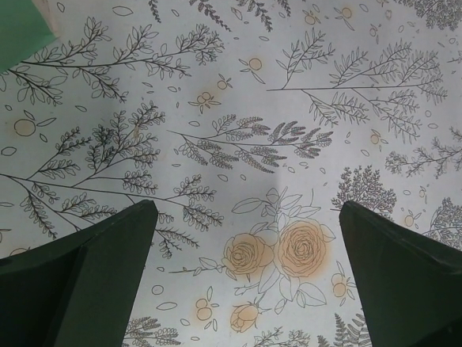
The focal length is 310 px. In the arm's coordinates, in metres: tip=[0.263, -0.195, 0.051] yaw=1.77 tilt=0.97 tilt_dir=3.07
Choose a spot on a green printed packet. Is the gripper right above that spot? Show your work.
Green printed packet: pixel (27, 24)
Spot straight below the gripper: (222, 202)
Offset right in the picture ≈ -0.098 m
Offset up in the picture ≈ 0.083 m
Picture right, in the arm's axes = (cos(yaw), sin(yaw)) = (cos(1.77), sin(1.77)) = (-0.198, 0.980)
Picture up, in the arm's axes = (-sin(yaw), cos(yaw)) = (-0.980, -0.198)
Move = offset right × picture right + offset up × picture up = -0.098 × (-0.198, 0.980) + 0.083 × (-0.980, -0.198) = (-0.062, -0.112) m
Target = tip + move = (0.263, -0.195) + (-0.062, -0.112) = (0.201, -0.307) m
Distance to move = √((-0.062)² + (-0.112)²) = 0.128 m
Lined up (within 0.02 m)? 0.128 ≥ 0.02, so no
